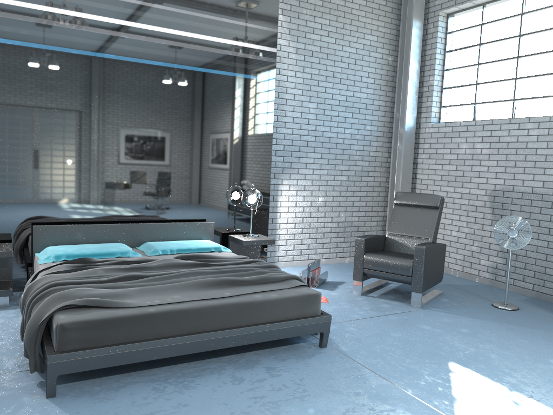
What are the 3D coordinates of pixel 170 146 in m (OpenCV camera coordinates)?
(-1.16, -0.66, 5.22)

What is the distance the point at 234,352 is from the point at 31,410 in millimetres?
1337

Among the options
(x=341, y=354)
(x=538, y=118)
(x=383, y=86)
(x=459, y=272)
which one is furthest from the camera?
(x=383, y=86)

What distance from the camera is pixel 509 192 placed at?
5.61 metres

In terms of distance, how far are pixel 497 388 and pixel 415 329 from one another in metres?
1.08

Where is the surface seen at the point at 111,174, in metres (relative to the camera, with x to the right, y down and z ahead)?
(-1.70, -0.34, 4.94)

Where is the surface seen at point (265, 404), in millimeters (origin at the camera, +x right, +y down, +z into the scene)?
(-63, 1116, 2715)

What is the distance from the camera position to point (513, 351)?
12.2 ft

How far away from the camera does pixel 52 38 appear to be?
455 centimetres

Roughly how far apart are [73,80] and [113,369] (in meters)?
2.95

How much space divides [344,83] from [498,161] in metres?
2.19

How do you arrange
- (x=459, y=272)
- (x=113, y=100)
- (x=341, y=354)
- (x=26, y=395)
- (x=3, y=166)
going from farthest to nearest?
(x=459, y=272) > (x=113, y=100) > (x=3, y=166) > (x=341, y=354) > (x=26, y=395)

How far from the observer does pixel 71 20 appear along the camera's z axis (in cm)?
461

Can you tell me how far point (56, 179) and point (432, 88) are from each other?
16.1ft

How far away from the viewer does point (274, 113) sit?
235 inches

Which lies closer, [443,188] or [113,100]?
[113,100]

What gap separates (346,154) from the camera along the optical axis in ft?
21.6

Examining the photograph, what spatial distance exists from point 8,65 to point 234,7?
242 centimetres

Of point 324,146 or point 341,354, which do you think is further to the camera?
point 324,146

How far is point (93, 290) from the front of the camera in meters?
3.13

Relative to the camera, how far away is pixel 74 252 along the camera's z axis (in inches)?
168

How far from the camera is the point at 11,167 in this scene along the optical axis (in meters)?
4.49
